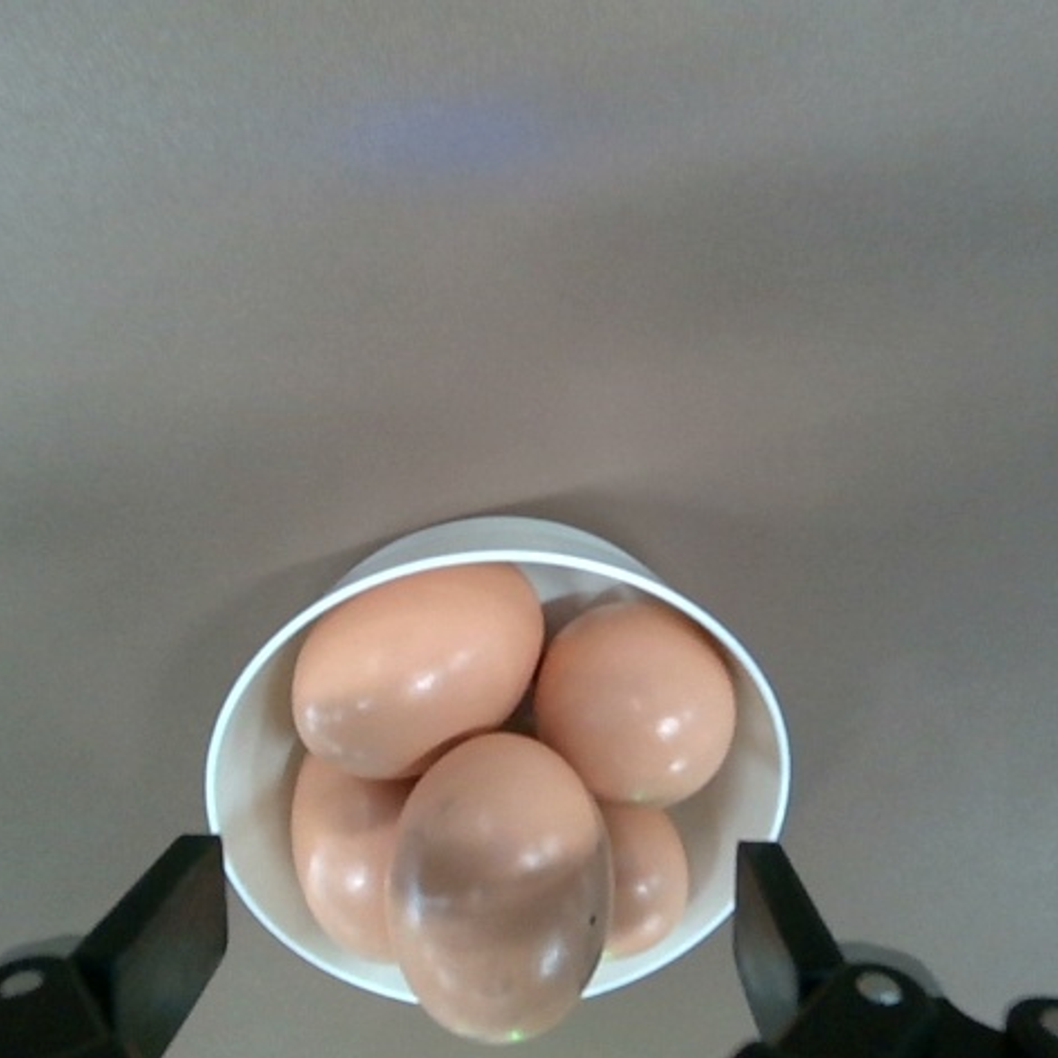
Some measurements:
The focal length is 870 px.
| the egg at (416, 663) span across | 3 centimeters |
| the egg at (416, 663) estimated length | 5 centimeters |
| the round white bowl range from camera | 19 centimeters |
